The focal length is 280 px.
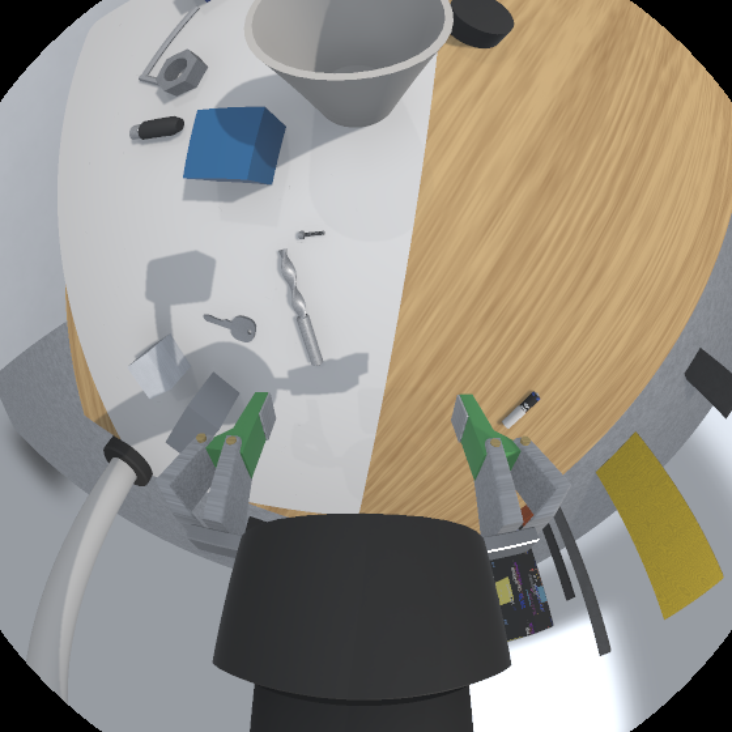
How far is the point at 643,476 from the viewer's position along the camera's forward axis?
131.0 centimetres

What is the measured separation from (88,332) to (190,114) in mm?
247

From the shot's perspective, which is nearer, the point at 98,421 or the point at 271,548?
the point at 271,548

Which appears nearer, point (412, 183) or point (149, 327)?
point (412, 183)

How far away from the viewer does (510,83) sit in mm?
104

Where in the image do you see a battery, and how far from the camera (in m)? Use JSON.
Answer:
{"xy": [520, 409], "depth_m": 0.238}

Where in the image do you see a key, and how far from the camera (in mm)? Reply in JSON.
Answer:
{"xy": [235, 327], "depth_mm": 200}

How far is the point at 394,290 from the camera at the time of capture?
19.0 centimetres

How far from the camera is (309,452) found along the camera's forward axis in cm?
27.6

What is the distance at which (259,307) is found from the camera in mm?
196

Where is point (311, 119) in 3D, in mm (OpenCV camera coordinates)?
(-34, -156, 127)

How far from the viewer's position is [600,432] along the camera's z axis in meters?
0.27

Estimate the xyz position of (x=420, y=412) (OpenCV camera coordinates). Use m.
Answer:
(0.049, 0.042, 0.248)

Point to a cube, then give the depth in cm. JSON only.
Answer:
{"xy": [234, 145], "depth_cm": 10.3}

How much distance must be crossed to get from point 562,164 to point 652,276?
0.526 ft

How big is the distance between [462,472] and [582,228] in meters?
0.28

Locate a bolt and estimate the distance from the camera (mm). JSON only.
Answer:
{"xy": [309, 234], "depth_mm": 166}

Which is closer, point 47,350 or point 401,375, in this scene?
point 401,375

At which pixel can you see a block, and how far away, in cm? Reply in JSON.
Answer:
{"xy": [204, 412], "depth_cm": 19.3}

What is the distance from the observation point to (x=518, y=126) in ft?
0.40

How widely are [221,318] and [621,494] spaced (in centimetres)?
274.3

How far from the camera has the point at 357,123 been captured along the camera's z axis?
0.394 ft

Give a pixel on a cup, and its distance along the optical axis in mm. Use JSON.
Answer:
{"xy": [357, 86], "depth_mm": 62}
